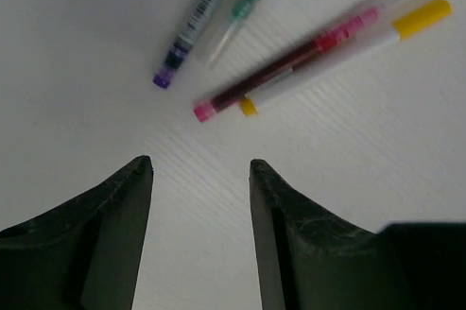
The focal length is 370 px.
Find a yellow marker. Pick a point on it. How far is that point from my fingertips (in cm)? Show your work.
Where the fingertips would meet: pixel (199, 167), depth ≈ 14.9 cm
Yellow marker: pixel (438, 8), depth ≈ 19.5 cm
Forward = object depth − fingertip depth = 19.5 − 14.9 = 4.6 cm
Right of the fingertips ≈ 12.5 cm
Down from the fingertips ≈ -7.9 cm
Total distance = √(forward² + right² + down²) = √(4.6² + 12.5² + (-7.9)²) = 15.5 cm
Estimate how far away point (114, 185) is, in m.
0.112
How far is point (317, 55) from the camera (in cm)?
20.2
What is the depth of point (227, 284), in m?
0.259
